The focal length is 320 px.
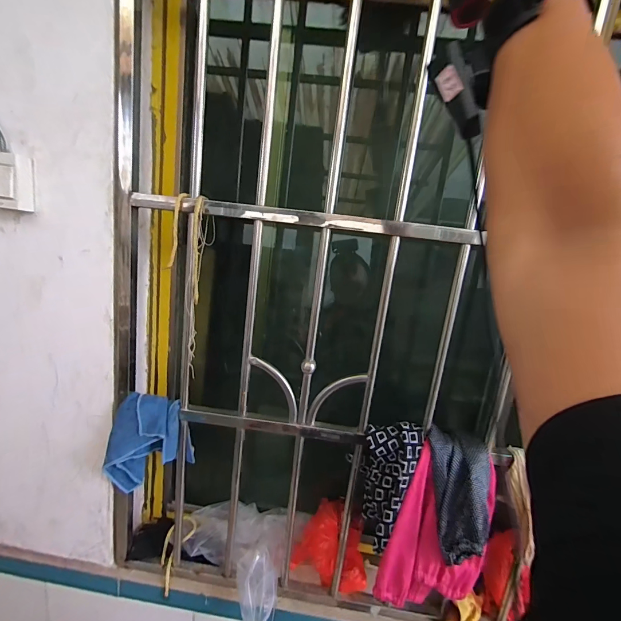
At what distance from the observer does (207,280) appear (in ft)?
2.420

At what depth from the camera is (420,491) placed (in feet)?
1.795

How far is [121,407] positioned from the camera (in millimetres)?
596

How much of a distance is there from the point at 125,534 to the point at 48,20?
3.089ft

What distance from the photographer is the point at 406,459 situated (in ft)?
1.799

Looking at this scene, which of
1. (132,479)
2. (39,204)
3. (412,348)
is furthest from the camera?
(412,348)

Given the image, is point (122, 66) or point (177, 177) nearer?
point (122, 66)

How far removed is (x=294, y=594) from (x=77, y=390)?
60.2 cm

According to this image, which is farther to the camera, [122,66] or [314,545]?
[314,545]

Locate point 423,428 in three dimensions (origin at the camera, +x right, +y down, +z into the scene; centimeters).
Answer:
(20.3, 21.2, 57.6)

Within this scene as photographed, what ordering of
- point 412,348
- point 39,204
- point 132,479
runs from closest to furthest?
point 39,204 → point 132,479 → point 412,348

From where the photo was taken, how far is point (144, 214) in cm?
62.3

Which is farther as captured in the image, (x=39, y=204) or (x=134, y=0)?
(x=39, y=204)

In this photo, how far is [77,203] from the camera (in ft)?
1.746

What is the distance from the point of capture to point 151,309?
677 millimetres

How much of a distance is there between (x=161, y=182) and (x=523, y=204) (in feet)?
2.042

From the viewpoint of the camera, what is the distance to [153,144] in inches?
23.80

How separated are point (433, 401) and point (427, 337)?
202mm

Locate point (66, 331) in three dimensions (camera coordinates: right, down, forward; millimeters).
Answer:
(-463, 41, 609)

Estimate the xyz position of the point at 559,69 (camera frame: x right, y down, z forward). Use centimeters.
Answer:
(14.6, -14.2, 18.9)

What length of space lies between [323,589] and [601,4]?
3.600ft

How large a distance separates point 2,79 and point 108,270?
332mm

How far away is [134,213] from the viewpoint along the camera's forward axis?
1.799 feet
